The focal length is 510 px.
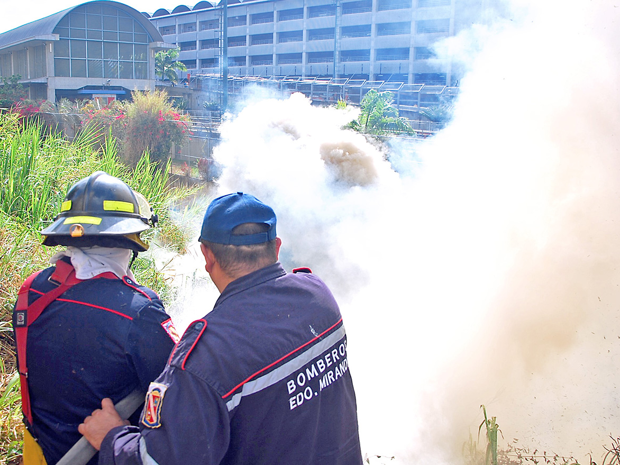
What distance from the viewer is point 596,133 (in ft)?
15.2

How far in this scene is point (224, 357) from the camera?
1.36 meters

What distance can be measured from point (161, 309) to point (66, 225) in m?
0.48

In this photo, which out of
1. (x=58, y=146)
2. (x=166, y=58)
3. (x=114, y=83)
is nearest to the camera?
(x=58, y=146)

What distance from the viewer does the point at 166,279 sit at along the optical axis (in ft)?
16.0

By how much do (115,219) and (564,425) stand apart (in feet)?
14.2

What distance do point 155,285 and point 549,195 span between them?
153 inches

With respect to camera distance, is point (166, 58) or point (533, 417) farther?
point (166, 58)

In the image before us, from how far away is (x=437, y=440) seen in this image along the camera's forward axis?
4849 millimetres

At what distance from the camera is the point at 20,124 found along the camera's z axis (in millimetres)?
7434

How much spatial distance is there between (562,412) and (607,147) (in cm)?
240

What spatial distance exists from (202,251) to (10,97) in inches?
814

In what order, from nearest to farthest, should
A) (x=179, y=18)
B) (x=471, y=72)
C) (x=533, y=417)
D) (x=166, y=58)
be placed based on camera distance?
(x=533, y=417), (x=471, y=72), (x=166, y=58), (x=179, y=18)

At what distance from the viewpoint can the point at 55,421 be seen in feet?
5.53

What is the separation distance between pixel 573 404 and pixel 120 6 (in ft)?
78.5

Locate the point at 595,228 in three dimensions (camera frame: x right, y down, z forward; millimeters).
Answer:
(2554, -38, 4542)

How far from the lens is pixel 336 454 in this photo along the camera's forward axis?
159 centimetres

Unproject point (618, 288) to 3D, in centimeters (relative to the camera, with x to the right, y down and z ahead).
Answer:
(262, 48, 433)

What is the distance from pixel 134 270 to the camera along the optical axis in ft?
14.4

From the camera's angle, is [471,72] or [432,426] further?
[471,72]

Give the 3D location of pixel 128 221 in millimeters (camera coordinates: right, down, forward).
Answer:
(-681, -40, 1907)

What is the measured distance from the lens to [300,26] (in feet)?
114

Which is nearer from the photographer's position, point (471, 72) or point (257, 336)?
point (257, 336)
